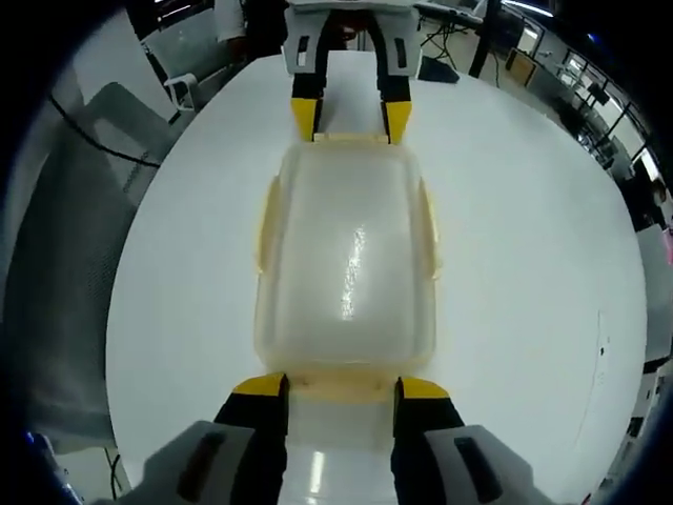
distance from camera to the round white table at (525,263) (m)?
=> about 0.142 m
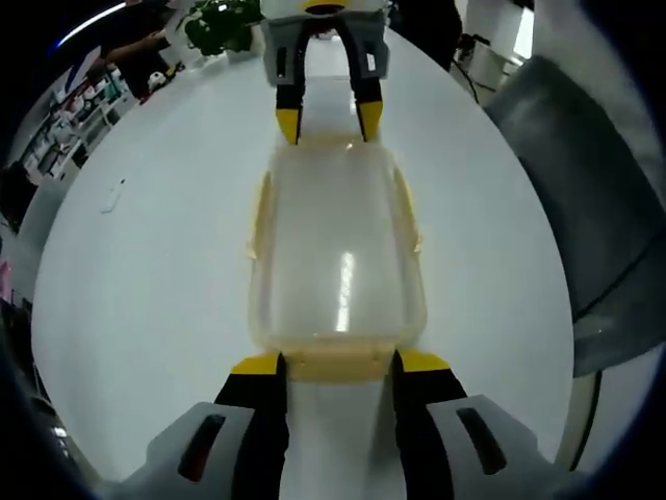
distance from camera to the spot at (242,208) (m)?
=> about 0.172 m
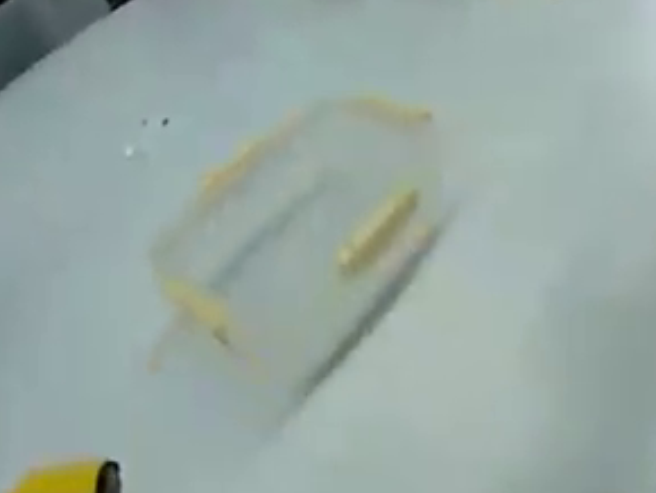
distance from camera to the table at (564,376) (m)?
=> about 0.235 m
